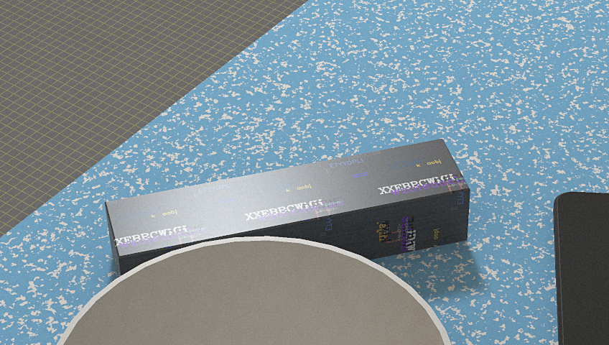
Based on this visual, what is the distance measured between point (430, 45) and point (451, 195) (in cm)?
18.7

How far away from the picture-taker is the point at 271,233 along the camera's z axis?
0.758 meters

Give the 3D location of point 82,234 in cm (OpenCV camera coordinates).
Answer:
(-12.0, 3.4, 81.0)

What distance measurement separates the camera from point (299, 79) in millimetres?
913

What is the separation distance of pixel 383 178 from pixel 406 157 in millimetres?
21

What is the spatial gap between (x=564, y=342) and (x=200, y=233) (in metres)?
0.188

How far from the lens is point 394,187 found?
77.7 centimetres

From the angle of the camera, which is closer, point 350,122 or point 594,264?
point 594,264

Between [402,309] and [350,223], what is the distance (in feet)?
0.262

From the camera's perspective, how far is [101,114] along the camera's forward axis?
6.342 feet

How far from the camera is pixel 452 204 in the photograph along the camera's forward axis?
778mm

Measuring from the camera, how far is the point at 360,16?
964 mm

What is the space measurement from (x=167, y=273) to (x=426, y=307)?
0.127 meters

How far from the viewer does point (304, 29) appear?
3.128 feet

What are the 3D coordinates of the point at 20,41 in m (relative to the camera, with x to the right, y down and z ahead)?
(-0.392, -0.181, 2.065)

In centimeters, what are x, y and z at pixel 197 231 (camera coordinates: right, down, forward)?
(-5.4, 2.9, 75.4)

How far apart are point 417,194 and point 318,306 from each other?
0.285 feet

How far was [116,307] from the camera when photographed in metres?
0.706

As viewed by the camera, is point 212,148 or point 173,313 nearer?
point 173,313

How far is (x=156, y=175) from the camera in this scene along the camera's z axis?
33.33 inches

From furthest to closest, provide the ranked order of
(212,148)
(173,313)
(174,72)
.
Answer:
(174,72), (212,148), (173,313)

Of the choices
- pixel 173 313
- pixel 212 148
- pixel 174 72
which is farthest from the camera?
pixel 174 72

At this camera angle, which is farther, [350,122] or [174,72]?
[174,72]
